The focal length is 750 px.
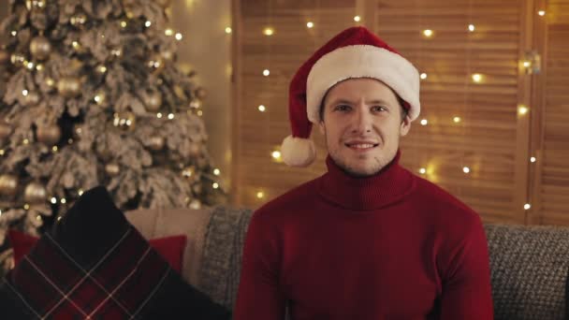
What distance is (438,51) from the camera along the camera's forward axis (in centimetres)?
369

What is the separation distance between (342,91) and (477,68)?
2.10 meters

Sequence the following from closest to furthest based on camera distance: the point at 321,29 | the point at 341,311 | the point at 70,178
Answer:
1. the point at 341,311
2. the point at 70,178
3. the point at 321,29

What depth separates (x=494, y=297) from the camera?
1798 mm

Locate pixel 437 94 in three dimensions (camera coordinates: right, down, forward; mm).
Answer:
(761, -328, 3713)

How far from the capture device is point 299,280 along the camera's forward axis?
168 centimetres

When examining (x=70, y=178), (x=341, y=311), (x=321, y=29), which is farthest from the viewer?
(x=321, y=29)

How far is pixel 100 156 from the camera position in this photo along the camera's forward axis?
3496 millimetres

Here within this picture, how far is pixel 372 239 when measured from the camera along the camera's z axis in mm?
1644

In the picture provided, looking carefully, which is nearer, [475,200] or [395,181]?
[395,181]

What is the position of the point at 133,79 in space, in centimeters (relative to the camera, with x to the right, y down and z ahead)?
(-73, -39, 359)

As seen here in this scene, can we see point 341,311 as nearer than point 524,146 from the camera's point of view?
Yes

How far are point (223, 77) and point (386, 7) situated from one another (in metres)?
1.15

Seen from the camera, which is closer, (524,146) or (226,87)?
(524,146)

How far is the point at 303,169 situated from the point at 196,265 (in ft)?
6.59

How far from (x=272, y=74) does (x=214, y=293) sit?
2.26m

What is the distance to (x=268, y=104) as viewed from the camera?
4.22 metres

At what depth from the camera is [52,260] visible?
6.39ft

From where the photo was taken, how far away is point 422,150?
3781 millimetres

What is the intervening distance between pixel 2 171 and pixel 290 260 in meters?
2.22

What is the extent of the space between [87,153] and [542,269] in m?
2.30

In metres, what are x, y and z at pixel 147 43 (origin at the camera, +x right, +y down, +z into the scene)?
(-0.66, -0.56, 3.62)

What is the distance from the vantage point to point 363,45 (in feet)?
5.70
